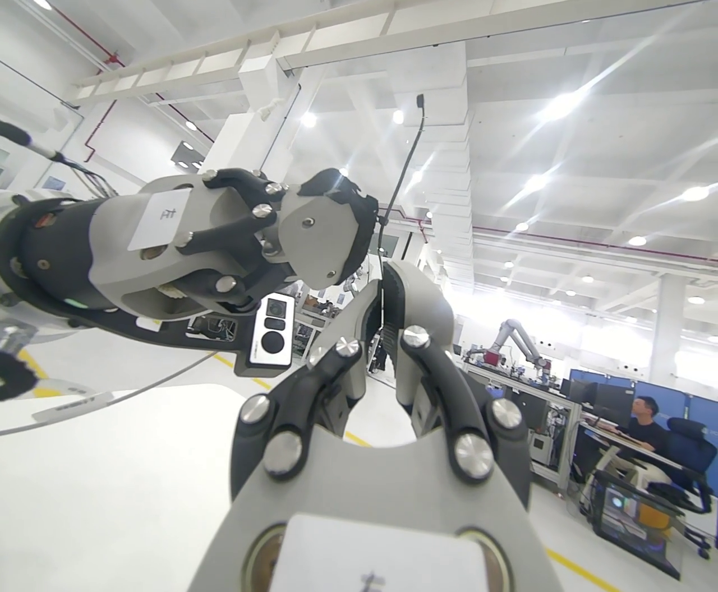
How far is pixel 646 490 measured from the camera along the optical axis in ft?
6.495

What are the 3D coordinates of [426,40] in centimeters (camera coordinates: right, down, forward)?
(45.2, -235.1, 248.1)

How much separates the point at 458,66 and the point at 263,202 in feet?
11.776

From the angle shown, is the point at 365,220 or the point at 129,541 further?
the point at 129,541

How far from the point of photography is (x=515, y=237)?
5648 millimetres

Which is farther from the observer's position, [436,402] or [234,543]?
[436,402]

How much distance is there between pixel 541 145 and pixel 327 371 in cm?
452.5

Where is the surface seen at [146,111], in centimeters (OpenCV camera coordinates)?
(-514.9, -364.2, 550.9)

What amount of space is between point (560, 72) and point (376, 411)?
14.224 feet

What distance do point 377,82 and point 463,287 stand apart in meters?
5.497

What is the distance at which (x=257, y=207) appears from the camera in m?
0.111

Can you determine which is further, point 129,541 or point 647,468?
point 647,468

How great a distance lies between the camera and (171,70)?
419.9 cm

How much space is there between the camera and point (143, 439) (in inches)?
17.25

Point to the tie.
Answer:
(404, 166)

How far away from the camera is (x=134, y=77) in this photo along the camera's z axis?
14.912 feet

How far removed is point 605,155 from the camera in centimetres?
336.0

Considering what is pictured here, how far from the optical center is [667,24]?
7.100 ft
